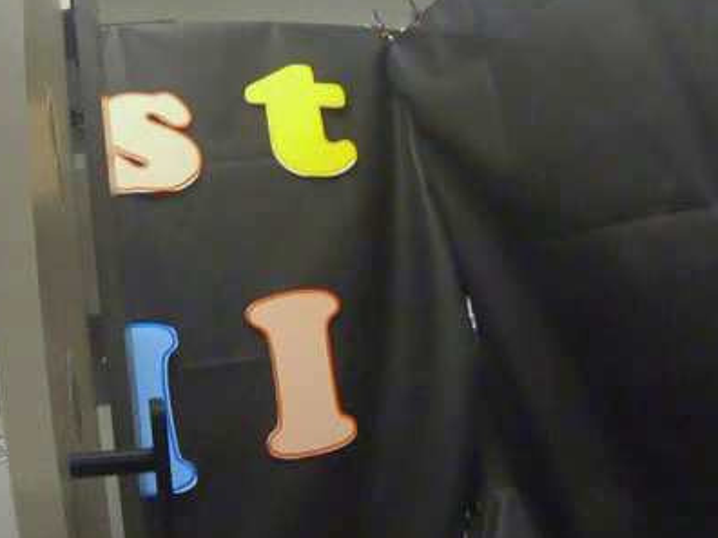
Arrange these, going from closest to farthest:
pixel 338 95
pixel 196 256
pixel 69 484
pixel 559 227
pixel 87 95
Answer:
pixel 69 484, pixel 87 95, pixel 559 227, pixel 196 256, pixel 338 95

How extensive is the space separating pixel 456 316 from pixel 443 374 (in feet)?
0.38

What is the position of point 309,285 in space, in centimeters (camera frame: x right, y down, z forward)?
(-8.4, 3.2, 99.0)

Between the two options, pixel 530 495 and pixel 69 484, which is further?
pixel 530 495

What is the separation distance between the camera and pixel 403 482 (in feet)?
3.16

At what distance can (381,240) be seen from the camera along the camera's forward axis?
107.1cm

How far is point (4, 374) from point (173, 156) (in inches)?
34.33

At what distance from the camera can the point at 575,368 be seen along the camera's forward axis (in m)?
0.80

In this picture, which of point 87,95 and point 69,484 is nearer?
point 69,484

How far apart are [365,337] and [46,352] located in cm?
88.4

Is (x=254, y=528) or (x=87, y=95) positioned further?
(x=254, y=528)

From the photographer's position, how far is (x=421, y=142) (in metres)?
1.12

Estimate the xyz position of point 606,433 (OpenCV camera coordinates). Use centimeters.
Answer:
(36.2, 22.8, 73.7)

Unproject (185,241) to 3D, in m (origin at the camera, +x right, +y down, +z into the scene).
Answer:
(-0.278, -0.052, 0.919)

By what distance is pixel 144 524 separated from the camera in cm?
33.1

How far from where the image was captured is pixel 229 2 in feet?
3.67

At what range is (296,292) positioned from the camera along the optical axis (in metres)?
0.98

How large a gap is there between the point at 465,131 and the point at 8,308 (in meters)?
0.94

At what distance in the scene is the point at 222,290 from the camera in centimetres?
92.4

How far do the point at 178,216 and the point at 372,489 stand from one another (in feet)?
2.05

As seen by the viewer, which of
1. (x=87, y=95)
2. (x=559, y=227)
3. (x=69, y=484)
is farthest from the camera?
(x=559, y=227)

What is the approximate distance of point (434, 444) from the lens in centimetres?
97.8

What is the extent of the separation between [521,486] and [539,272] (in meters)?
0.39
